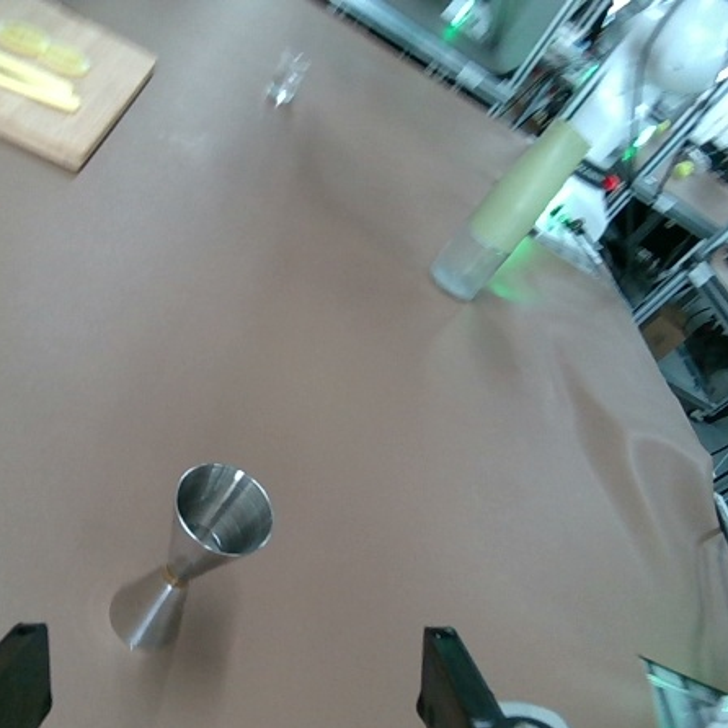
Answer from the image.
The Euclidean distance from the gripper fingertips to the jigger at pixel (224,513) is 0.132 metres.
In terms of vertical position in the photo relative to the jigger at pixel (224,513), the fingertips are further down.
